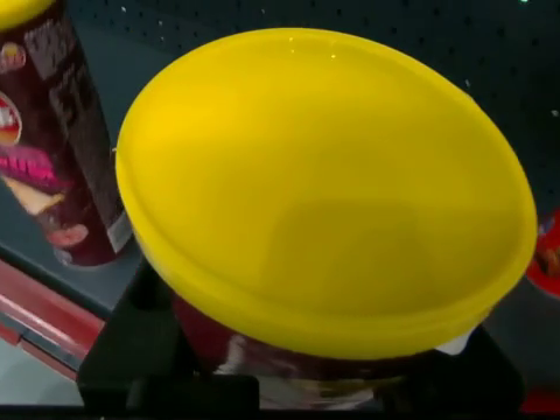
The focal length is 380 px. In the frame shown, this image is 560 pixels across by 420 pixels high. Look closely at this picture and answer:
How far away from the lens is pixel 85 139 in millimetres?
188

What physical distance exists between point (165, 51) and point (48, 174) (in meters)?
0.319

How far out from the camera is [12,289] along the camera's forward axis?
0.893 feet

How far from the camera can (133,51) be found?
1.475ft

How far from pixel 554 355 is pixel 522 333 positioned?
0.081 ft

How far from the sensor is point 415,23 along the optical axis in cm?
32.6

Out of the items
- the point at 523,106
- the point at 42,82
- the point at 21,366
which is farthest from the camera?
the point at 21,366

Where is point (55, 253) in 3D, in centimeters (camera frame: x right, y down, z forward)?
(-17.1, 3.4, 27.5)

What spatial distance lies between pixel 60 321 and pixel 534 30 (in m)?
0.411

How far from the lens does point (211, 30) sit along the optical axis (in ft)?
1.335

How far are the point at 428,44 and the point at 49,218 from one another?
32.2cm

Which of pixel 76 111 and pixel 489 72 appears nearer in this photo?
pixel 76 111

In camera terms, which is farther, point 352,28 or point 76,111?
point 352,28

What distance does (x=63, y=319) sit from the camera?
265 millimetres

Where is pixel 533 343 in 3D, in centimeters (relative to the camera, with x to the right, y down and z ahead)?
(19.2, 10.2, 30.7)

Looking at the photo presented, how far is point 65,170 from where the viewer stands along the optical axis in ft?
0.626

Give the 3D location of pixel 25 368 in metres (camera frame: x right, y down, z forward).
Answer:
(-0.757, 0.471, 1.061)

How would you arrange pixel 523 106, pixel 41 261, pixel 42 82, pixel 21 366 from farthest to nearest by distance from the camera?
pixel 21 366 > pixel 523 106 > pixel 41 261 > pixel 42 82

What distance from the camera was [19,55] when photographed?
13.1 cm

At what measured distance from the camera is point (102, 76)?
418mm

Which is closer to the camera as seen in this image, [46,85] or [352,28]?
[46,85]

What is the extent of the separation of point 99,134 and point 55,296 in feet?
0.473

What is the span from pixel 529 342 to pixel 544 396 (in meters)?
0.037
